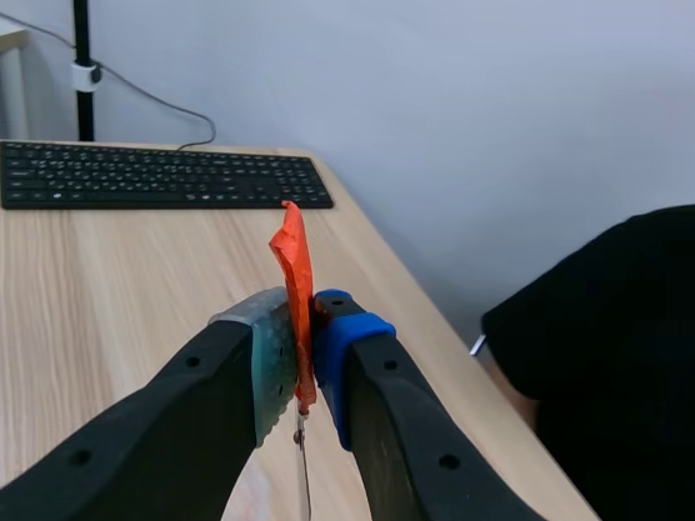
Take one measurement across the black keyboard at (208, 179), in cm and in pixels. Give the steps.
Actual size ≈ 41.2 cm
Endpoints: (1, 174), (322, 182)
Apparent size = √((322 − 1)² + (182 − 174)²) = 321 px
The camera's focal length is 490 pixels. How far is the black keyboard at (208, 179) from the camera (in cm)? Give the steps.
Distance = focal length × actual size / apparent size = 490 × 41.2 / 321 = 62.9 cm
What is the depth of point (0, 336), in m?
0.43
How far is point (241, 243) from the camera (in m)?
0.62
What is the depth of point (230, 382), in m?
0.09
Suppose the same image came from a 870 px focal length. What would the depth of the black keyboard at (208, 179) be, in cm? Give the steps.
Distance = focal length × actual size / apparent size = 870 × 41.2 / 321 = 111.7 cm
